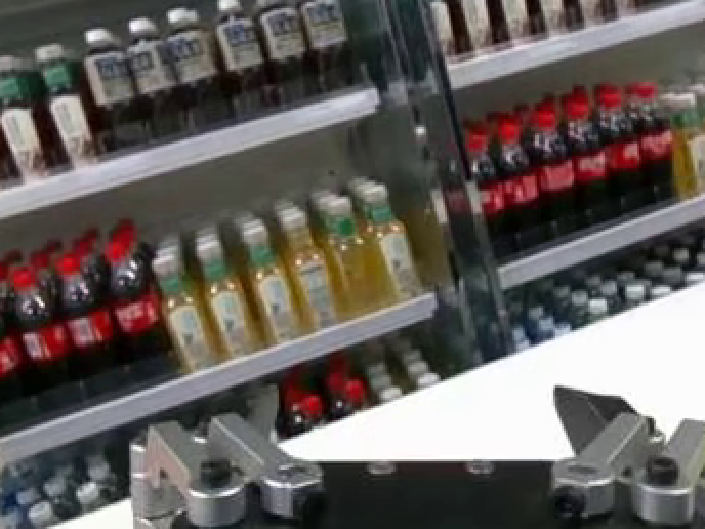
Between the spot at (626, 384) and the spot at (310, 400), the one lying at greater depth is the spot at (310, 400).
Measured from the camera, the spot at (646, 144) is 1.221 m away.
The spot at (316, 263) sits 1.121 m from the camera.
